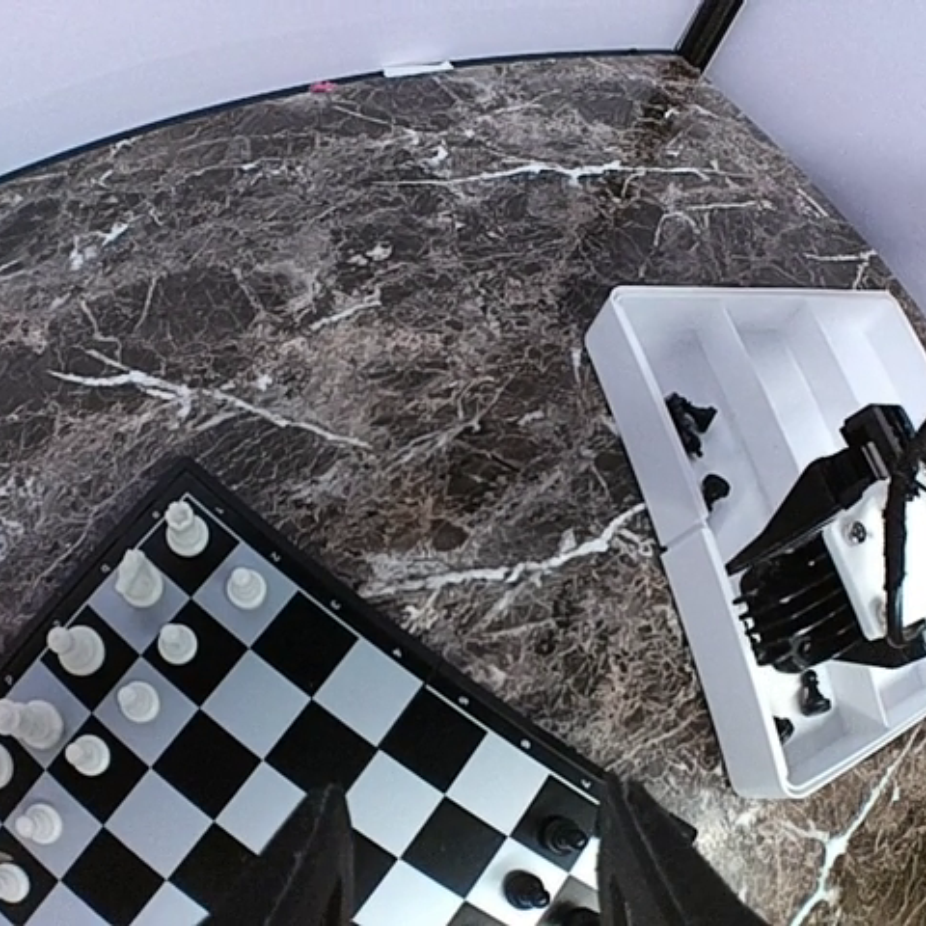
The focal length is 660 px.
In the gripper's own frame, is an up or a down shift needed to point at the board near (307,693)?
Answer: Down
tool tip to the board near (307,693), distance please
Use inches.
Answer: 7 inches
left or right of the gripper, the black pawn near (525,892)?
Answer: Right
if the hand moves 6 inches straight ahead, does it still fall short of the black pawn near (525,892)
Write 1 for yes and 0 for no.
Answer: 0
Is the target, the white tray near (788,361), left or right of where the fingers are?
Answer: Right
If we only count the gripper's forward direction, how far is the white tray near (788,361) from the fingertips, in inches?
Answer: 13 inches
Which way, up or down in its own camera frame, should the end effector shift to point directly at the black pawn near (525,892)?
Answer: Down
